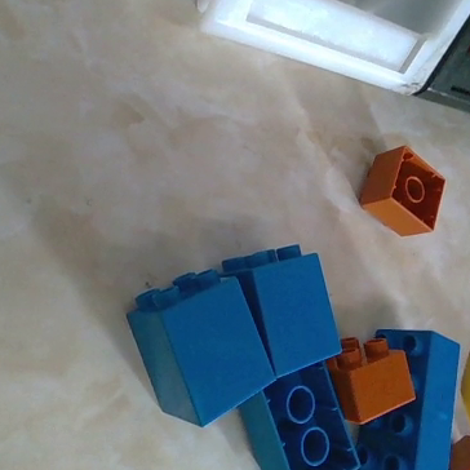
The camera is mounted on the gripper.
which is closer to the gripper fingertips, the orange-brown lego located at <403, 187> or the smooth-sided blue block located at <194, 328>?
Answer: smooth-sided blue block
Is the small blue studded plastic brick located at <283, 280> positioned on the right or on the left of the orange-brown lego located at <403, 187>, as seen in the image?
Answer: left
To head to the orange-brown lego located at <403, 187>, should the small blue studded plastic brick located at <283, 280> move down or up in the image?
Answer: up
